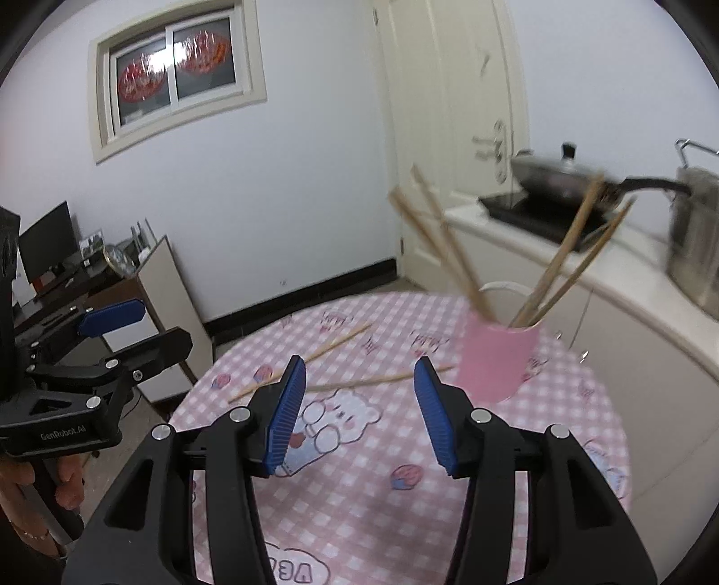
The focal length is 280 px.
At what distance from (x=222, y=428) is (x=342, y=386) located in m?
0.27

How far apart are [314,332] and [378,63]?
164.1 cm

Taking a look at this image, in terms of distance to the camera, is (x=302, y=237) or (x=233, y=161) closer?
(x=233, y=161)

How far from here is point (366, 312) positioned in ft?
1.49

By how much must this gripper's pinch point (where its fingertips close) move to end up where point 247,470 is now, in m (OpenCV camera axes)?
(-0.031, 0.011, -0.070)

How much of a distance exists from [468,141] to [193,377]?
156.8cm

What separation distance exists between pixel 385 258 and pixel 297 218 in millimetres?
690

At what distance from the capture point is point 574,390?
25.1cm

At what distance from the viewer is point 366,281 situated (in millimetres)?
1940

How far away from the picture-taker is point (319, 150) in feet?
4.69

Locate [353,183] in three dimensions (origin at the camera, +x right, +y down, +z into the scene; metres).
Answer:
(-0.030, -0.670, 1.601)

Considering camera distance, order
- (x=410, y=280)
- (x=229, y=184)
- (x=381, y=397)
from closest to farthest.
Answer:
(x=381, y=397)
(x=229, y=184)
(x=410, y=280)

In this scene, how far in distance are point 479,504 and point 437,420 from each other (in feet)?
0.13

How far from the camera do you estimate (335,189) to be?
5.176 ft

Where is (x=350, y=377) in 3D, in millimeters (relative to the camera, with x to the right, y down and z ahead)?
(-10, 105, 340)

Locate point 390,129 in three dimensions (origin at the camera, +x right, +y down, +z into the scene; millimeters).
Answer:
(191, -978, 1452)

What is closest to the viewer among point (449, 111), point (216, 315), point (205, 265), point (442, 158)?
point (449, 111)

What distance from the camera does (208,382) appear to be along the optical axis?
0.35 m

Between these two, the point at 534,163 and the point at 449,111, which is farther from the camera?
the point at 449,111

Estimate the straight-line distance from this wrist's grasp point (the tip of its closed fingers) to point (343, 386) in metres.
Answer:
0.21

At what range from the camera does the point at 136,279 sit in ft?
2.46

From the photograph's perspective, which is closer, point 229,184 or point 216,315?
point 229,184

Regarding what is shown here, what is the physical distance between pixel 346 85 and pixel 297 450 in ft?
5.65

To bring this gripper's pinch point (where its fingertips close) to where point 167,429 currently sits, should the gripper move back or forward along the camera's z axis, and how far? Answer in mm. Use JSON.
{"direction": "back", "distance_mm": 68}

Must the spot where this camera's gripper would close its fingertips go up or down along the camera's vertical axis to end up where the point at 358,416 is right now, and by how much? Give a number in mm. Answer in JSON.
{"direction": "down", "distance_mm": 99}

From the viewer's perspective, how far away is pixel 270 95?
3.838 feet

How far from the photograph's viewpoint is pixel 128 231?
3.701 feet
